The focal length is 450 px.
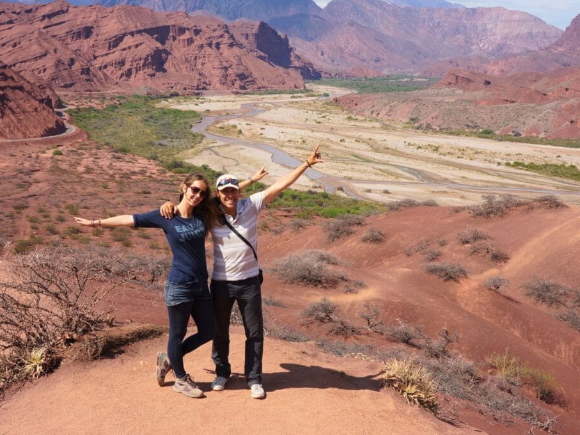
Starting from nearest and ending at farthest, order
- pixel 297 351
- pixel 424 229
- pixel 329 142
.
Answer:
1. pixel 297 351
2. pixel 424 229
3. pixel 329 142

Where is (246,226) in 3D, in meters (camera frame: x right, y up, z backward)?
(-0.40, -0.09, -4.17)

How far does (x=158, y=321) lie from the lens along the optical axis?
6.67 meters

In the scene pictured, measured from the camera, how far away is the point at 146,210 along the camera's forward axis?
2588 centimetres

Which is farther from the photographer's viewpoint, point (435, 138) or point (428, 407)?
point (435, 138)

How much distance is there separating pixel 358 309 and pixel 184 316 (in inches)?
288

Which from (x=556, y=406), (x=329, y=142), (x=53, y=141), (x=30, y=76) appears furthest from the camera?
(x=30, y=76)

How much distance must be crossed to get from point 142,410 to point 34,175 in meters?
33.5

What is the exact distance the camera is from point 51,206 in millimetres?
24023

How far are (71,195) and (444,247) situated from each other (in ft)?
72.7

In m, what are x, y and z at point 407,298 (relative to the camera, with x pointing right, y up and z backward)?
(3.00, -2.08, -11.41)

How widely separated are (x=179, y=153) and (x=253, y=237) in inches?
1915

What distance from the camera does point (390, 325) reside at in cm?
1012

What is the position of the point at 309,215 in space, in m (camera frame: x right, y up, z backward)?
(1.23, 0.10, -28.43)

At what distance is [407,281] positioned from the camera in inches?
515

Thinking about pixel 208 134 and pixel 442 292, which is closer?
pixel 442 292

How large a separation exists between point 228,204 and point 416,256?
46.8 feet

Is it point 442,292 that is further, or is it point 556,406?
point 442,292

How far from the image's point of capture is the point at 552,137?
69.0 metres

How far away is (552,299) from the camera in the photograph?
14.1 meters

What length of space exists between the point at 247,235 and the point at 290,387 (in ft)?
5.72

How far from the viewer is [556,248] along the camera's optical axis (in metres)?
16.7

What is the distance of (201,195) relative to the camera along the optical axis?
4011 millimetres
